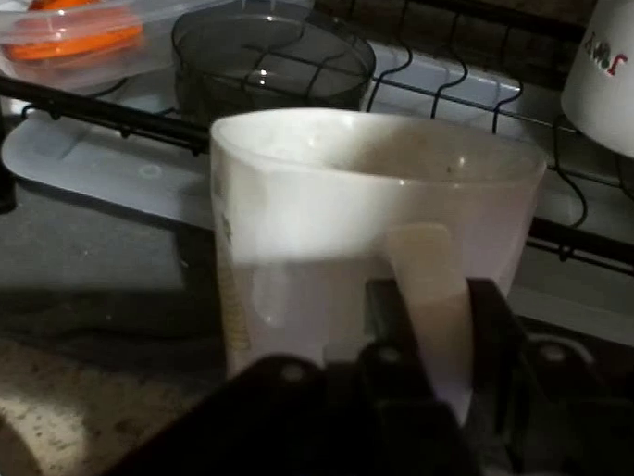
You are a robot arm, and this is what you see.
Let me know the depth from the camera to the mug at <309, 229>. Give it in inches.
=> 6.6 inches
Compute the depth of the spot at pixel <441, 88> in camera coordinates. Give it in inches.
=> 17.2 inches
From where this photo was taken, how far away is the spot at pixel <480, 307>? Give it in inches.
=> 6.0 inches
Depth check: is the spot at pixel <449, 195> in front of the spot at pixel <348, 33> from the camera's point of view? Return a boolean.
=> true
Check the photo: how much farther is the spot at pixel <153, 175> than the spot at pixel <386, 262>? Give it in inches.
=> 6.6 inches
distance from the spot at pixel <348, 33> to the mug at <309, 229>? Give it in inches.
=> 9.4 inches
